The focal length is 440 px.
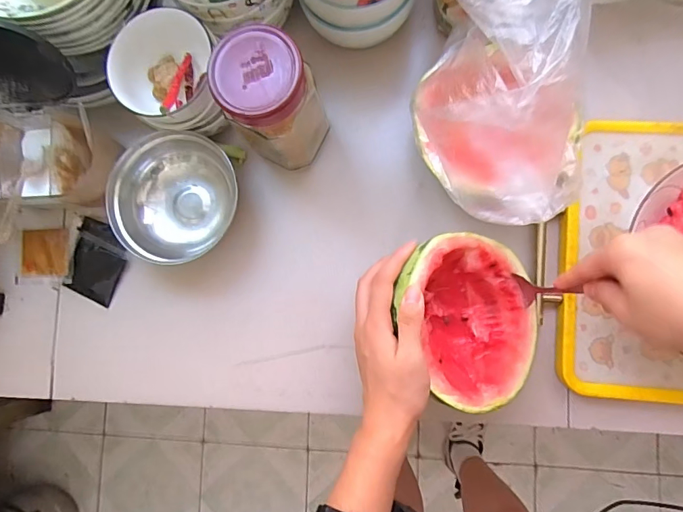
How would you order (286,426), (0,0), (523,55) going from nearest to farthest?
(523,55) → (0,0) → (286,426)

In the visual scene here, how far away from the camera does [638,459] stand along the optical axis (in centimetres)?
109.0

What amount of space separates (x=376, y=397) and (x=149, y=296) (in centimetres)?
31.3

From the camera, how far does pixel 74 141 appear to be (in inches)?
19.58

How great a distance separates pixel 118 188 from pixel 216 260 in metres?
0.131

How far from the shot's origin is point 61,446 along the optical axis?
123.4cm

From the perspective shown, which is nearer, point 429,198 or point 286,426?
point 429,198

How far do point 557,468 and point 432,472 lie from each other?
0.308 meters

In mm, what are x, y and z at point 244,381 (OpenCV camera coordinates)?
(-113, 147, 519)

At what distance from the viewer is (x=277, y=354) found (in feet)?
1.690

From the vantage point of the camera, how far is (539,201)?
36.1 centimetres

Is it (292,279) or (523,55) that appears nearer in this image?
(523,55)

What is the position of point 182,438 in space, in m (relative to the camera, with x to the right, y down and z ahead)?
(-0.433, 0.497, 1.212)

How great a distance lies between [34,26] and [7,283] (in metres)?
0.310

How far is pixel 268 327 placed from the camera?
0.517 meters

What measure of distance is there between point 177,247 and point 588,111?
0.478m

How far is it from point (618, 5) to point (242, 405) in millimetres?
633

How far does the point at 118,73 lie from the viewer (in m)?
0.435

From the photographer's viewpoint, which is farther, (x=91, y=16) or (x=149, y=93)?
(x=149, y=93)

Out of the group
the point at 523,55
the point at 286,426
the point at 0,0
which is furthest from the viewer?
the point at 286,426

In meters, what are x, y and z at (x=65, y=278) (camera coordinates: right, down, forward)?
(-0.331, 0.027, 0.532)

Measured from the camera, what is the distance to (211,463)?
121.0 cm

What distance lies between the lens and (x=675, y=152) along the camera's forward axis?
464mm
